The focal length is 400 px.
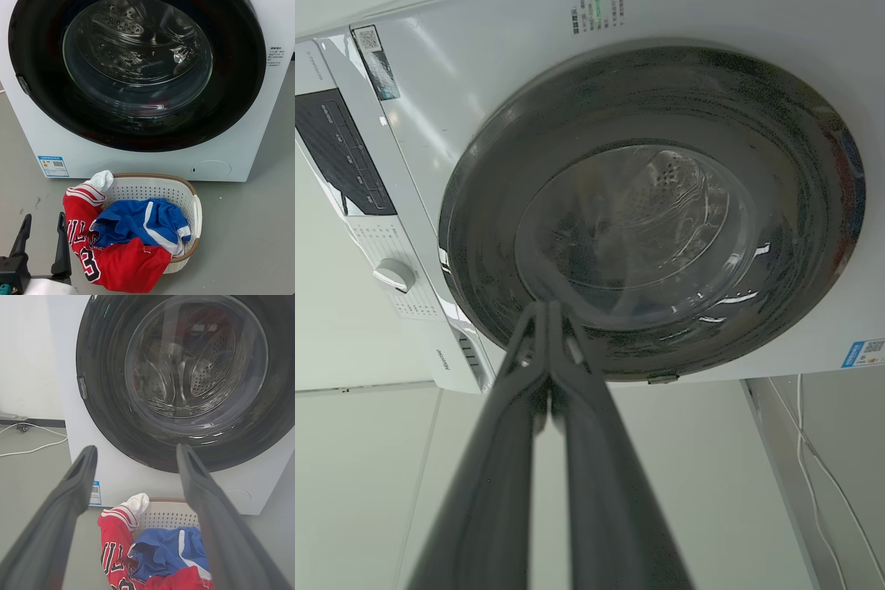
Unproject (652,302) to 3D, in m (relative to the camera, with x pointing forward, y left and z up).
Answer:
(0.643, -0.093, -0.011)

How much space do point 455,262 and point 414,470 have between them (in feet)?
4.057

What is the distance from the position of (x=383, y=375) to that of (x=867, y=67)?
69.29 inches

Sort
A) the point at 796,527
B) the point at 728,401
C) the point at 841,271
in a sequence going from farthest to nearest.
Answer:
1. the point at 728,401
2. the point at 796,527
3. the point at 841,271

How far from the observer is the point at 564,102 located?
1.180 ft

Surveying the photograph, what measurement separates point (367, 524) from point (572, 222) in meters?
1.338

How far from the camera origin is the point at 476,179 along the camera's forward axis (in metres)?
0.397

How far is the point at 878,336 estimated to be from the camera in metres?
0.670

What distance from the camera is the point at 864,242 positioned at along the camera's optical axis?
0.540m

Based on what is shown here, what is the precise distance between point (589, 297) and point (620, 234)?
0.379ft

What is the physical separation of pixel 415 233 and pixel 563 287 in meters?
0.221

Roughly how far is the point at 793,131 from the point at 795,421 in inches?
45.04

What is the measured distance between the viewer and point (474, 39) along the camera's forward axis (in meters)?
0.355

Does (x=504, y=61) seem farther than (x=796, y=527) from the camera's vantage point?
No

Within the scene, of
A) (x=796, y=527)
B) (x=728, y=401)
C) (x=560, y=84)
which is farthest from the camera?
(x=728, y=401)

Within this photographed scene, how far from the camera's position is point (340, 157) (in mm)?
428

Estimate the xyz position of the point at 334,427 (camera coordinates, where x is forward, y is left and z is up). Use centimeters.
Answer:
(155.7, 105.9, -55.0)

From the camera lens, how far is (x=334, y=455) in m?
1.458

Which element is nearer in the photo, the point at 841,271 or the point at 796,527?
the point at 841,271

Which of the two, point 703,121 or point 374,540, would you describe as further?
point 374,540

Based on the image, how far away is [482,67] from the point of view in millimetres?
371

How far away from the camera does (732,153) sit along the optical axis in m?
0.425

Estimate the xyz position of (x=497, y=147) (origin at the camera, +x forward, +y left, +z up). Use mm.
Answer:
(378, 89, 141)
